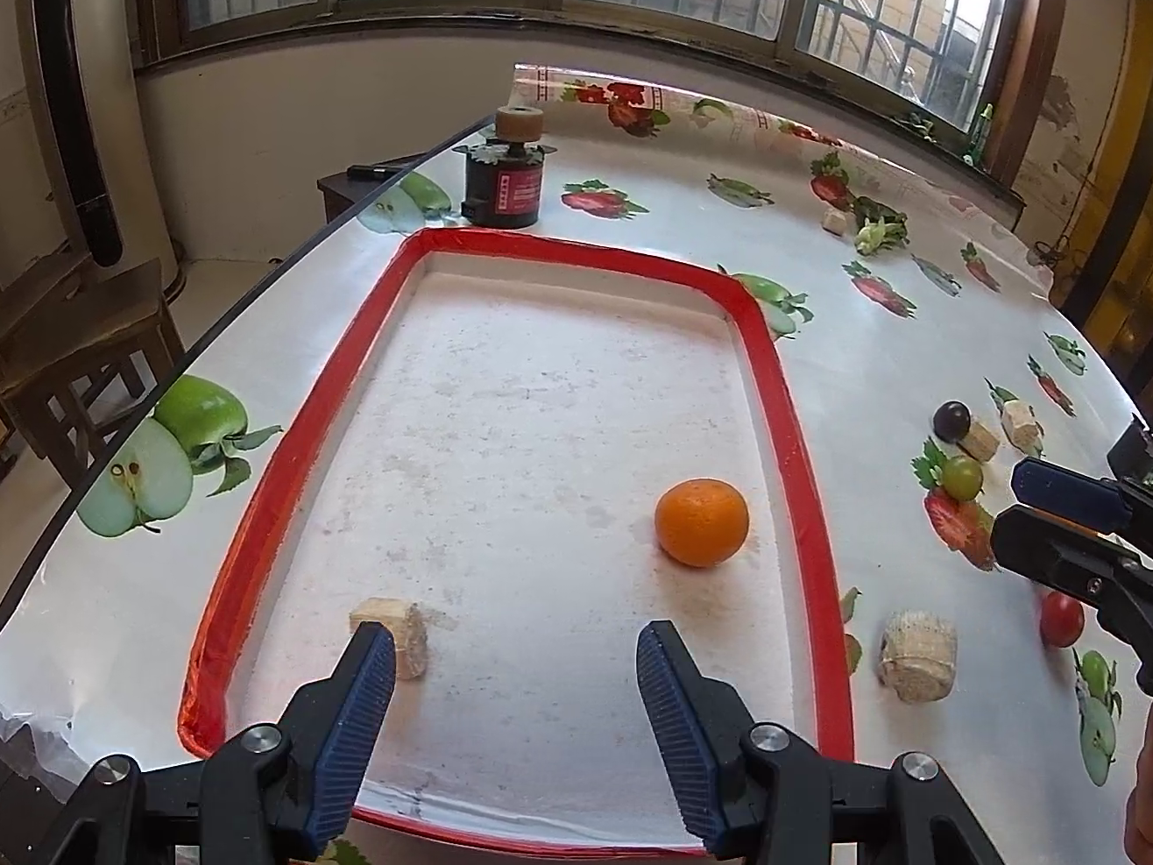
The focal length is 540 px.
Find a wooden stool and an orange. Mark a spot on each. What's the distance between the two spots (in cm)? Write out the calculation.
Wooden stool: at (78, 349), depth ~ 70.0 cm
Orange: at (702, 522), depth ~ 18.3 cm
Difference in the image plane ~ 87.9 cm
Depth difference = 70.0 - 18.3 = 51.7 cm
Straight-line distance = sqrt(difference in the image plane**2 + depth difference**2) = sqrt(87.9**2 + 51.7**2) = 102.0 cm
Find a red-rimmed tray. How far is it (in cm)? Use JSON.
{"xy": [792, 445], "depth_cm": 21.8}
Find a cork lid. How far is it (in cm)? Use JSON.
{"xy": [519, 126], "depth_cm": 30.9}
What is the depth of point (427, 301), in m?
0.30
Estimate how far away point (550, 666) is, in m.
0.17
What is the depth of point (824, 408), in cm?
27.2
